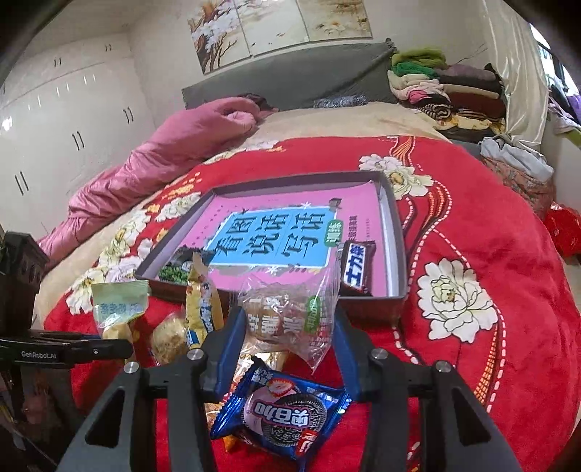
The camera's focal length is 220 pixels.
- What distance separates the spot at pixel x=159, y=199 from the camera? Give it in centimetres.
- 50.2 centimetres
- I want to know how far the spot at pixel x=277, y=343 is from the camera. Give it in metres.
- 0.104 metres
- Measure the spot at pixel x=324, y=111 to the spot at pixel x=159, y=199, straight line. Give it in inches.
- 46.9 inches
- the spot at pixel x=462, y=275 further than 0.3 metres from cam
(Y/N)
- N
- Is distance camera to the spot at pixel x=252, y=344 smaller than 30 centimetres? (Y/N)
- Y
